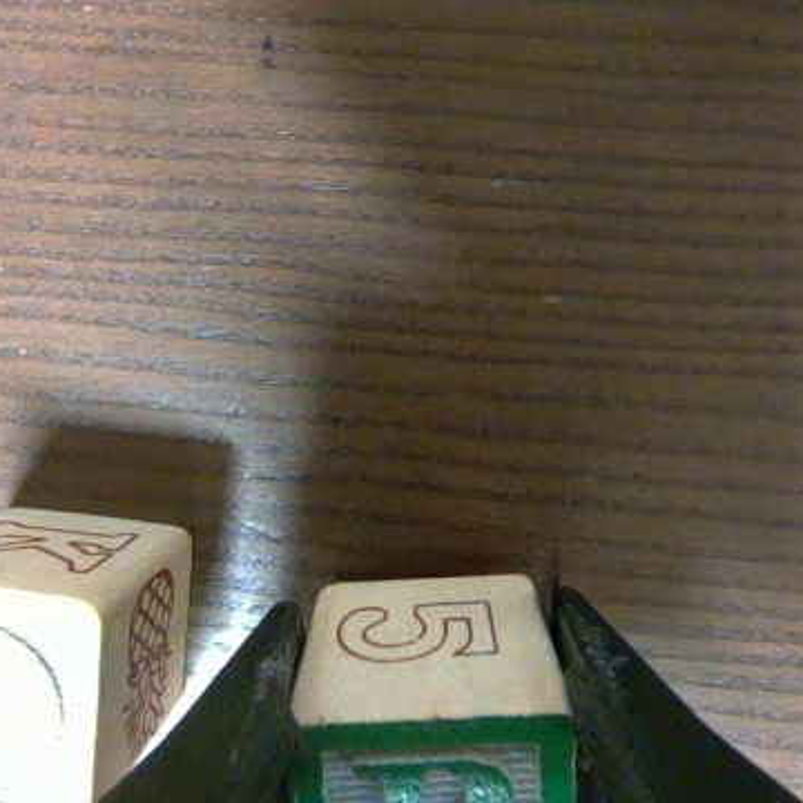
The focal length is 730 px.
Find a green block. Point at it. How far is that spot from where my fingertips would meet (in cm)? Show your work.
Where the fingertips would meet: pixel (410, 664), depth ~ 9.5 cm
Green block: pixel (491, 759), depth ~ 7.2 cm
Forward = object depth - fingertip depth = 7.2 - 9.5 = -2.3 cm
Right of the fingertips ~ 0.8 cm
Down from the fingertips ~ 0.1 cm
Straight-line distance = sqrt(forward**2 + right**2 + down**2) = sqrt((-2.3)**2 + 0.8**2 + 0.1**2) = 2.4 cm
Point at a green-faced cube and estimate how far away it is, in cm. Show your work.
Position in the image: (431, 699)
Edge pixels: (297, 689), (563, 689)
Span in the image = 563 - 297 = 266 px
True span ~ 2.8 cm
Distance from the camera = focal length * true span / span in the image = 730 * 2.8 / 266 = 7.7 cm
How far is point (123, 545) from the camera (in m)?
0.097
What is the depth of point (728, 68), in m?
0.099
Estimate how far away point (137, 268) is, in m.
0.105
